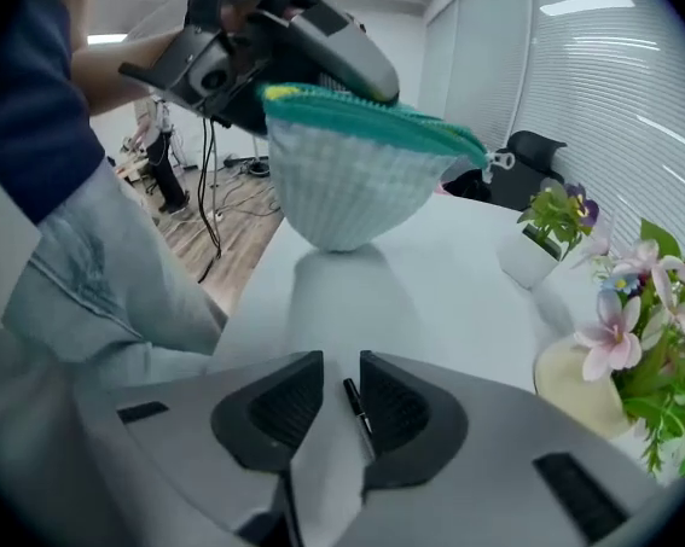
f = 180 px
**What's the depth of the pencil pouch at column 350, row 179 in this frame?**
It's roughly 11.0 cm from the lens.

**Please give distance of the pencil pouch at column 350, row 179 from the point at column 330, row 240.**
approx 8.7 cm

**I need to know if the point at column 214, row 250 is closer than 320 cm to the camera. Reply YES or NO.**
YES

